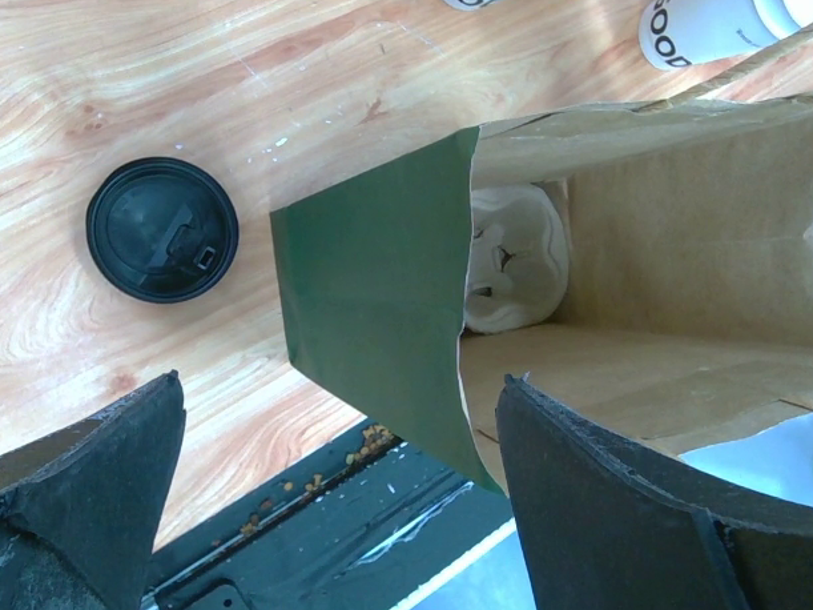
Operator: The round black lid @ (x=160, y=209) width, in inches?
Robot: 3.5 inches
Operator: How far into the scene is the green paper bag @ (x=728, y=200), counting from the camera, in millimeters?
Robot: 300 millimeters
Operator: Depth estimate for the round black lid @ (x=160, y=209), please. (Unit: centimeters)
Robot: 36.9 centimeters
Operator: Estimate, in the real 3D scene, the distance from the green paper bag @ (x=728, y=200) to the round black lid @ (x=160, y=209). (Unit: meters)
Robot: 0.328 meters
